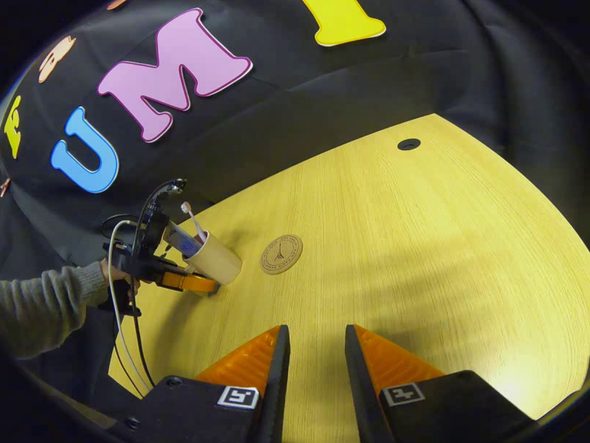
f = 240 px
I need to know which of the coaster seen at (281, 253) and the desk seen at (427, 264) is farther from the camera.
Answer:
the coaster
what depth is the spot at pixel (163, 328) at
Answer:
0.437 m
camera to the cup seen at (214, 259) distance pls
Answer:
0.408 m
